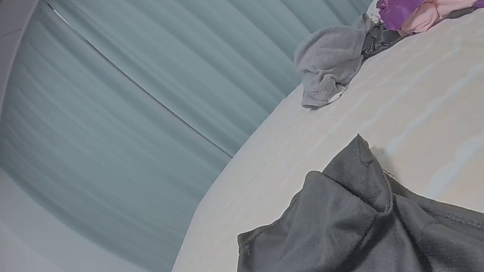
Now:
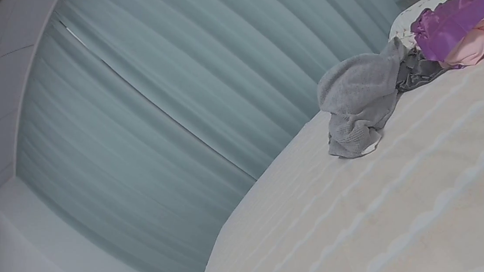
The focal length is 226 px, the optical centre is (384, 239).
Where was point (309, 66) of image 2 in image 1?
[288, 46]
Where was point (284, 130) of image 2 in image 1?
[262, 107]
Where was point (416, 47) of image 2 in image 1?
[380, 20]
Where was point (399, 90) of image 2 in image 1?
[364, 56]
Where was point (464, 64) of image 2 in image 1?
[417, 31]
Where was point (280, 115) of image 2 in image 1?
[259, 94]
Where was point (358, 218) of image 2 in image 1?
[321, 139]
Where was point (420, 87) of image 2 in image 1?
[381, 52]
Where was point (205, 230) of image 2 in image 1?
[182, 210]
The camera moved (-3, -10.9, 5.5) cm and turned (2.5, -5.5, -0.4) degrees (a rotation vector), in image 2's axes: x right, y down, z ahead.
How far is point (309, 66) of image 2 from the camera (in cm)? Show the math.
Same point in image 1: (288, 46)
Lens distortion: too large to triangulate
Estimated depth ≈ 115.0 cm
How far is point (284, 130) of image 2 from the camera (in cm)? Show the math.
Same point in image 1: (262, 107)
Lens distortion: too large to triangulate
Estimated depth ≈ 135.5 cm
